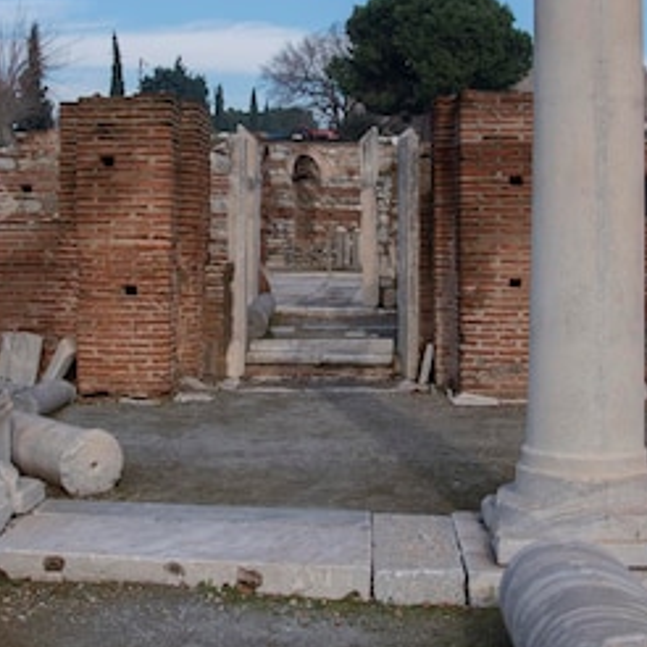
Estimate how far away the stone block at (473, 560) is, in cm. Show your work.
Edge pixels: (471, 512), (488, 608)
Real span ≈ 38.8 cm
Apparent span = √((488 - 471)² + (608 - 512)²) = 97 px
Focal length ≈ 1090 px
Depth = focal length × real span / apparent span = 1090 × 38.8 / 97 = 436.0 cm
